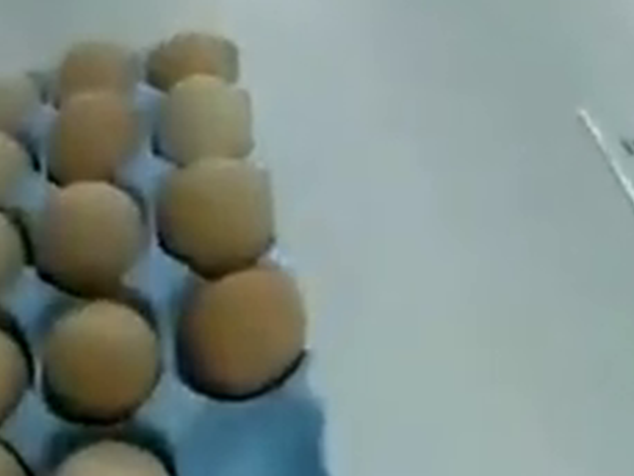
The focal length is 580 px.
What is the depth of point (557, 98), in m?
0.301
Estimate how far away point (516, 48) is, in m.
0.322
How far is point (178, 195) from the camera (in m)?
0.195
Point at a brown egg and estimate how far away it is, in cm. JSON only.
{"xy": [211, 208], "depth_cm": 19.1}
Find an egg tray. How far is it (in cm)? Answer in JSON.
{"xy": [242, 458], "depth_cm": 18.0}
